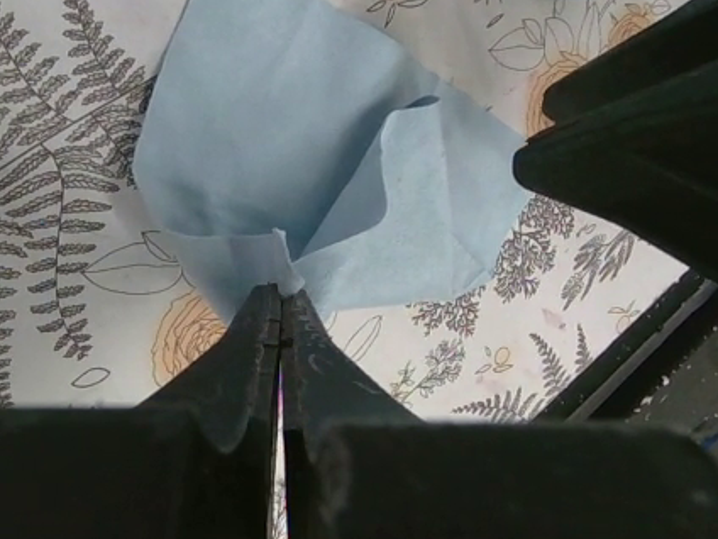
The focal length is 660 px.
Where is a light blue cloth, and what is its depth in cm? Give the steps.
Position in the image: (305, 160)
Edges: (222, 316), (397, 44)
Size in the image = sqrt((397 - 222)^2 + (316 - 44)^2) = 323 px
Actual size: about 9.3 cm
Depth = focal length * actual size / size in the image = 660 * 9.3 / 323 = 19.0 cm
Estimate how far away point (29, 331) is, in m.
0.157
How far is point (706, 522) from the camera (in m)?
0.031
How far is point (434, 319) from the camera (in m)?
0.224
